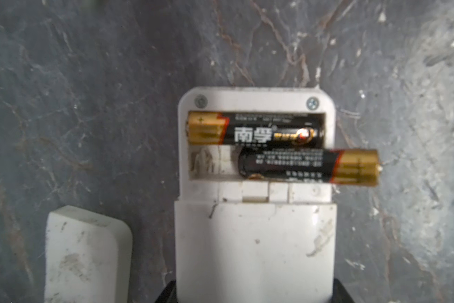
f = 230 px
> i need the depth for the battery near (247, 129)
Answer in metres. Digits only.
0.074
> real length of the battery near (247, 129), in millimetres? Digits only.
44
